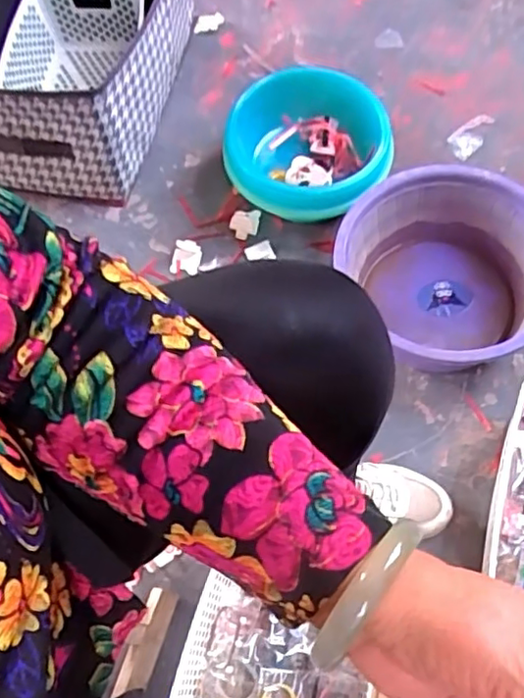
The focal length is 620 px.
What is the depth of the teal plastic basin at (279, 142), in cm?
90.1
